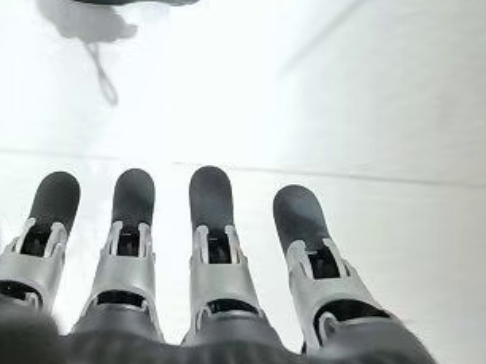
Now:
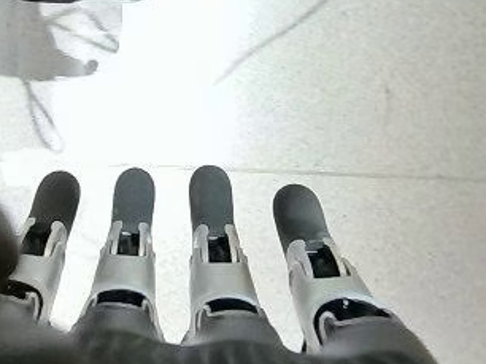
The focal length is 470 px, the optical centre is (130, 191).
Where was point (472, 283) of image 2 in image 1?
out of view
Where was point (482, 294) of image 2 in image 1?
out of view
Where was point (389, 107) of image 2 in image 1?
[446, 112]
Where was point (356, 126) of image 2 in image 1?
[408, 130]
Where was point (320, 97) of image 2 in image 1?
[372, 101]
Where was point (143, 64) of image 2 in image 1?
[193, 65]
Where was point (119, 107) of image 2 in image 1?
[168, 106]
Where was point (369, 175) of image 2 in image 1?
[418, 180]
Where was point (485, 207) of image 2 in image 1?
out of view
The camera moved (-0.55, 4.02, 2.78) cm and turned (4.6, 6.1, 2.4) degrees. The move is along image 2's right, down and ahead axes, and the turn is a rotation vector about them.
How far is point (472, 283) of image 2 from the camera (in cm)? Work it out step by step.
Match in image 1: out of view, so can't triangulate
Depth by eye ≈ 61.7 cm
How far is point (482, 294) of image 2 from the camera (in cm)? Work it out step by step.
Match in image 1: out of view, so can't triangulate
Depth by eye ≈ 62.2 cm
